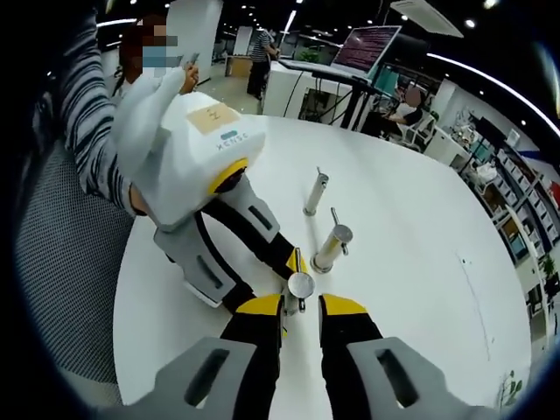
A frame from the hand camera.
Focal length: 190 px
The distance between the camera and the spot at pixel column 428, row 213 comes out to 33cm.
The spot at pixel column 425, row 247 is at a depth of 26cm.
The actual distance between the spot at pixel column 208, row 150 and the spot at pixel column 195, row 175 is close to 1cm.
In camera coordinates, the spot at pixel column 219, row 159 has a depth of 7cm.
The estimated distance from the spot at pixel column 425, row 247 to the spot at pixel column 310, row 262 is 23cm.
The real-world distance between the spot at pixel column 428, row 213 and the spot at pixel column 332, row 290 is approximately 31cm.
